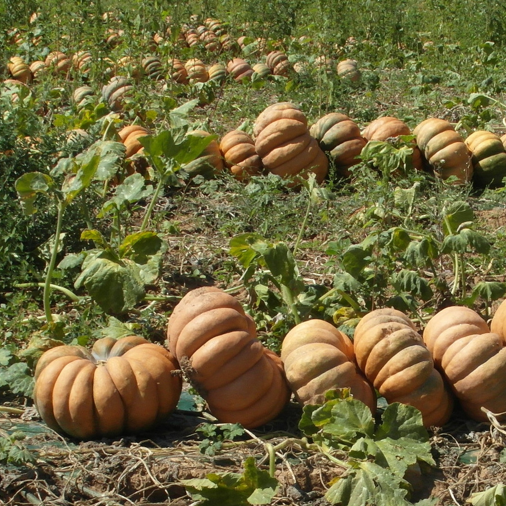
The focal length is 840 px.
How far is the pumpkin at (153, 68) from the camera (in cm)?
914.1
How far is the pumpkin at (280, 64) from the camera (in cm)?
939.8
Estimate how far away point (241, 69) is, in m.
9.250
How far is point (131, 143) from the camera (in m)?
6.516
